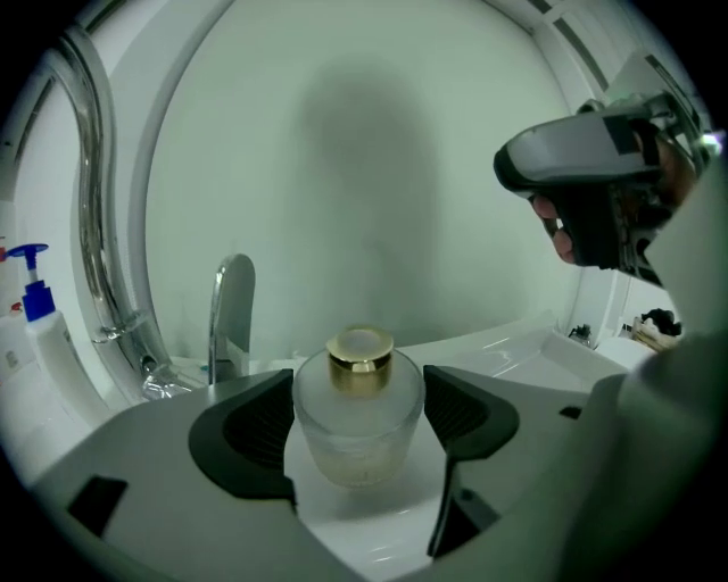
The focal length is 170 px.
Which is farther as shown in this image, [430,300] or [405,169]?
[430,300]

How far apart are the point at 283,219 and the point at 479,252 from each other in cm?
39.9

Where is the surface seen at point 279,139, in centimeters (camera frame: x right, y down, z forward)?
(-14.3, -25.3, 21.4)

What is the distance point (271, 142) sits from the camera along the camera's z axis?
0.214 m

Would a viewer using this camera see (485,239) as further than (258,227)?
Yes

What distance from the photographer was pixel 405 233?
0.989 feet

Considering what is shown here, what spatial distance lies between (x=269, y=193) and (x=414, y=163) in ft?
0.840

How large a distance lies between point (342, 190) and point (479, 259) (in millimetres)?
319

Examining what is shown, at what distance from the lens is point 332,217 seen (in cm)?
27.5

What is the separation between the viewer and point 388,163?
25.3cm

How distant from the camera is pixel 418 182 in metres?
0.269

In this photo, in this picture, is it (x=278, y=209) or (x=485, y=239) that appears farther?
(x=485, y=239)

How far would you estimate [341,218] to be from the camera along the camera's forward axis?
0.911 feet

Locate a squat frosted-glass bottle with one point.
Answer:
[357,427]

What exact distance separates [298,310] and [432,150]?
15.55 inches

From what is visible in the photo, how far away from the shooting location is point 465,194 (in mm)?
285

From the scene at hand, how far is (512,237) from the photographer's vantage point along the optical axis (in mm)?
326

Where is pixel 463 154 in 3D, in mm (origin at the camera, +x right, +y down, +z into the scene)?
(191, -264, 253)
